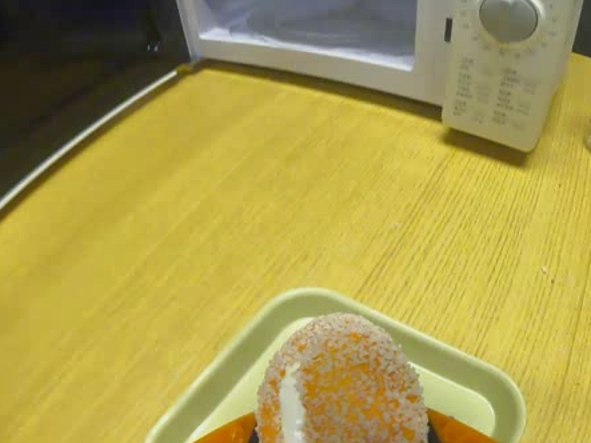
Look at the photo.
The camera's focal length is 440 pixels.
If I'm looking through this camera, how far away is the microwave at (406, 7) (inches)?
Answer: 12.4
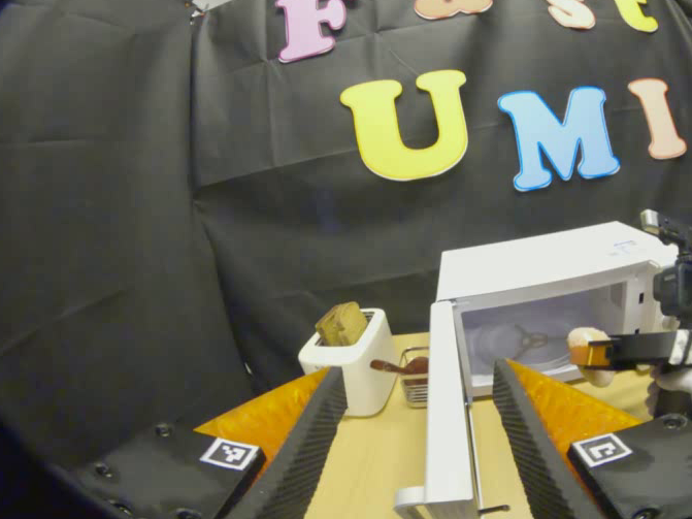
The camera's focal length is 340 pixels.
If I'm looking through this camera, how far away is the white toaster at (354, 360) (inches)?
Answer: 21.1
